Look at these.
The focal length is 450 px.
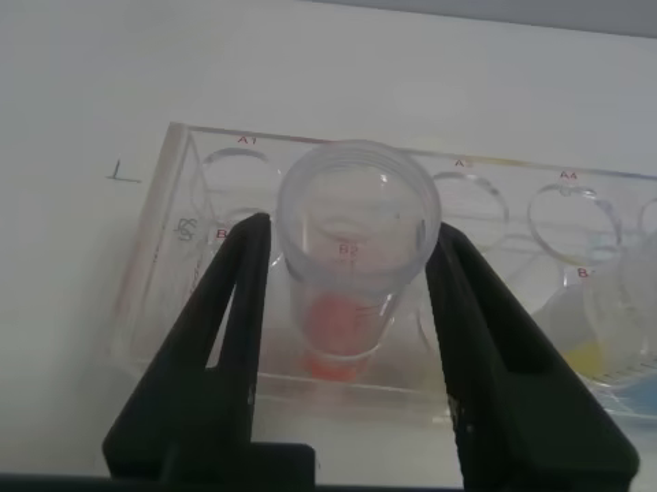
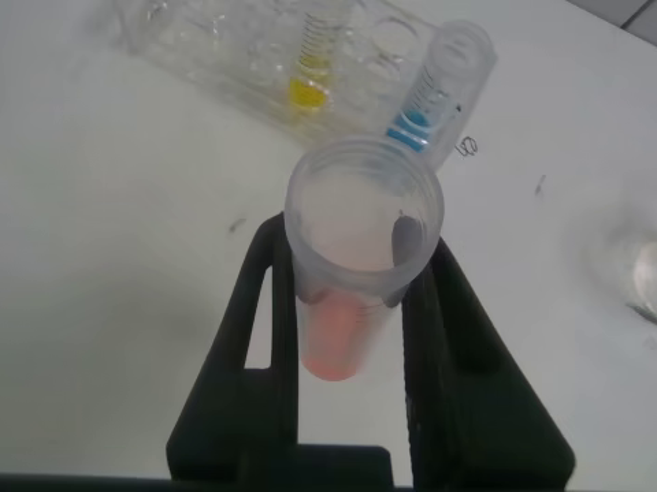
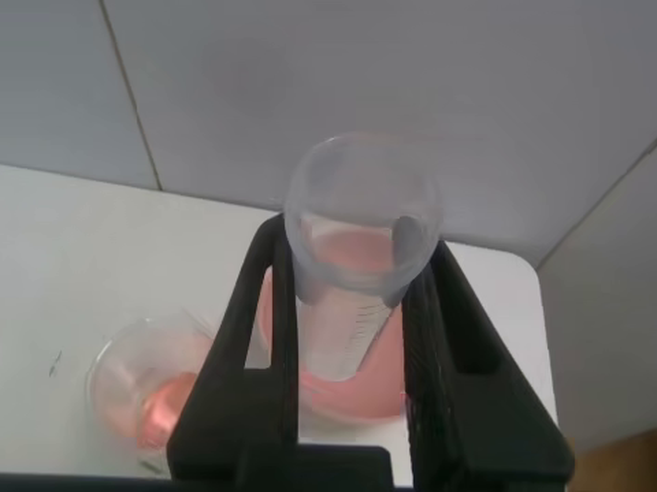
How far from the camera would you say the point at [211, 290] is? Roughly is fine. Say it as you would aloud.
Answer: thirty-nine centimetres
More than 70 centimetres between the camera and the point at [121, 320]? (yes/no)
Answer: no
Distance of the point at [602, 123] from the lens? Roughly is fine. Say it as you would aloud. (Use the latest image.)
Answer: thirty-two centimetres
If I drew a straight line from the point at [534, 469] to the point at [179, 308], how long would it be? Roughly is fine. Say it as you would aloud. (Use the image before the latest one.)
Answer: twenty-five centimetres
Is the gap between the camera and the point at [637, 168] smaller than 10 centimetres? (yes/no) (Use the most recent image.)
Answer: no
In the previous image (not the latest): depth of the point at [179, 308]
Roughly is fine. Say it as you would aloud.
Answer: twenty-eight centimetres
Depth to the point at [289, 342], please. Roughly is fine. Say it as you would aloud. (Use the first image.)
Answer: nineteen centimetres
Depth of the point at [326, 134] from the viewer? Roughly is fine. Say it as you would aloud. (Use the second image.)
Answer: thirty-three centimetres
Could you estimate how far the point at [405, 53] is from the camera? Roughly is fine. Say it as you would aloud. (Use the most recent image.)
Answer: thirty centimetres
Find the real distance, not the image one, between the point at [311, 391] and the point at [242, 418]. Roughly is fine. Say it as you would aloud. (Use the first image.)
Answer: eleven centimetres
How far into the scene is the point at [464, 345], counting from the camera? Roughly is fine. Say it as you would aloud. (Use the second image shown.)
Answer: nine centimetres
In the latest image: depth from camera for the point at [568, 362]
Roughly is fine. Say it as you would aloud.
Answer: sixty-five centimetres
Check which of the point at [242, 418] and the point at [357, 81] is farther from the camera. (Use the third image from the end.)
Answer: the point at [357, 81]
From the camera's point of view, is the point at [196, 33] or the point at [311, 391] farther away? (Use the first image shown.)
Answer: the point at [196, 33]
